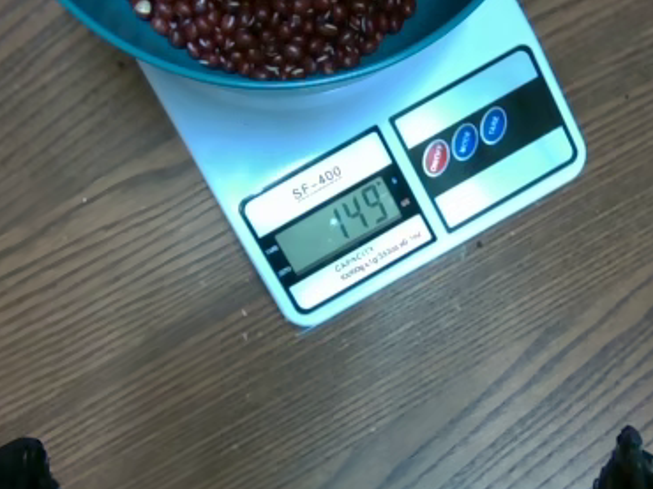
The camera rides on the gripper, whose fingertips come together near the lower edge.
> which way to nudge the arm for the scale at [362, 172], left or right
right
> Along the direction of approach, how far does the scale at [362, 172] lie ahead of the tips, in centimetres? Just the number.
16.4
